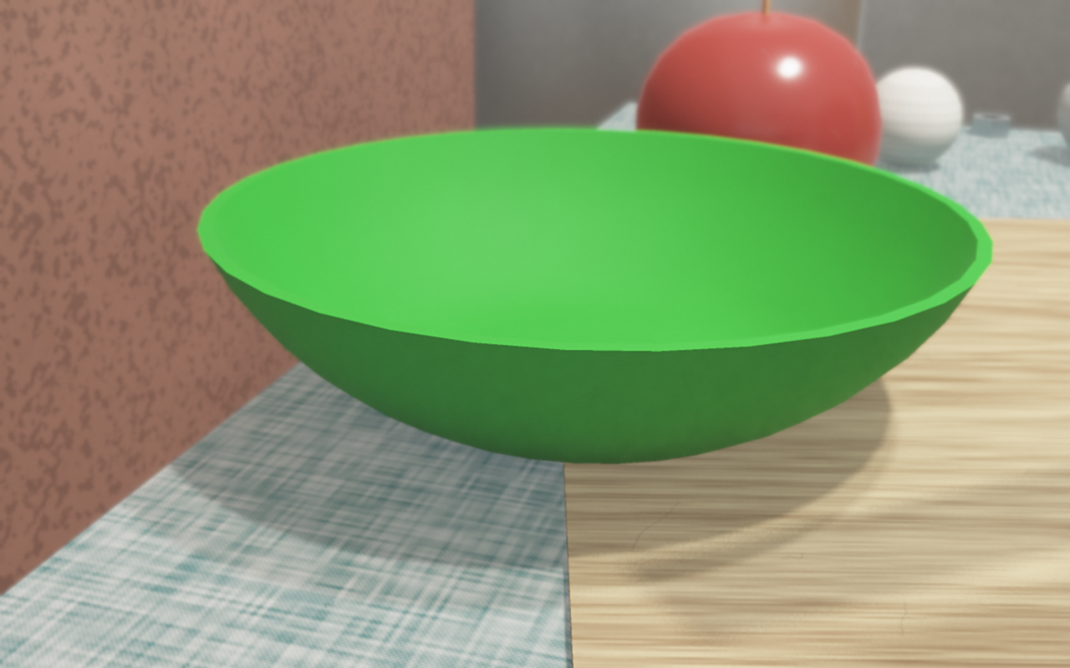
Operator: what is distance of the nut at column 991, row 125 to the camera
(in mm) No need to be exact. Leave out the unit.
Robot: 555
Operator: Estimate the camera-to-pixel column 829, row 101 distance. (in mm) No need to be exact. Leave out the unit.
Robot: 348
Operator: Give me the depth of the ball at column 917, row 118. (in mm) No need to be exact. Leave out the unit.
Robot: 476
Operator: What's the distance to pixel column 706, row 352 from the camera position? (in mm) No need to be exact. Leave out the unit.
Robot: 190
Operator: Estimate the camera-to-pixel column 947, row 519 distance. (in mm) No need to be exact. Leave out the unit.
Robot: 226
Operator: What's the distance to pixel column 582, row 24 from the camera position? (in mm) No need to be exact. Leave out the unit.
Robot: 1857
